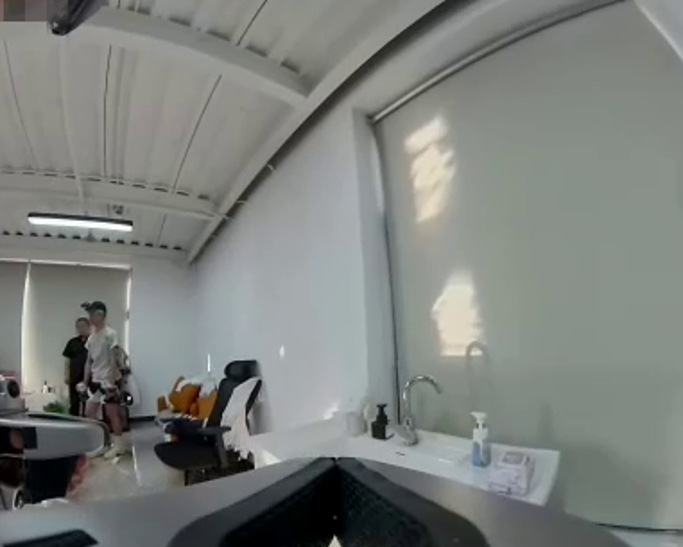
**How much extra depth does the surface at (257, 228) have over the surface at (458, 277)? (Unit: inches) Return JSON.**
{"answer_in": 50.2}

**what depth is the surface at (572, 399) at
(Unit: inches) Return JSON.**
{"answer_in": 26.8}

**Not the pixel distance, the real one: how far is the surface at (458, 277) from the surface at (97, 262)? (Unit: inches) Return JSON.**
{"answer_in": 191.8}

